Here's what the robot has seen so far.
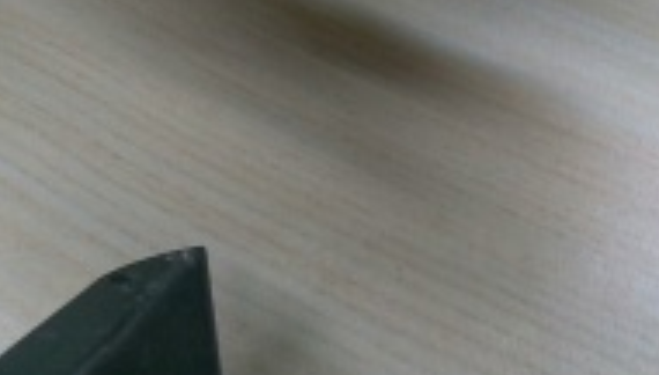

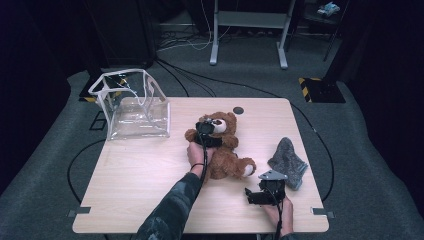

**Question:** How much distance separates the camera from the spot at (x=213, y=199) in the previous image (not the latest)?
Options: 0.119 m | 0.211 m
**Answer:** 0.119 m

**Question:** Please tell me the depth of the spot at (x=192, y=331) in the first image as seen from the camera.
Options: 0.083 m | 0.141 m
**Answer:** 0.083 m

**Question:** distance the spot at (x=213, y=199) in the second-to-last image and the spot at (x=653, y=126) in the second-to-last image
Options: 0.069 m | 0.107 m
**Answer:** 0.069 m

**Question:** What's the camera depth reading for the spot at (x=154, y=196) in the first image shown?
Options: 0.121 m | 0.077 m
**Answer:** 0.121 m

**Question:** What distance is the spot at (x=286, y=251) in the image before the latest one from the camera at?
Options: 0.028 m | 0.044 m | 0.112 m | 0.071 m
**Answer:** 0.112 m

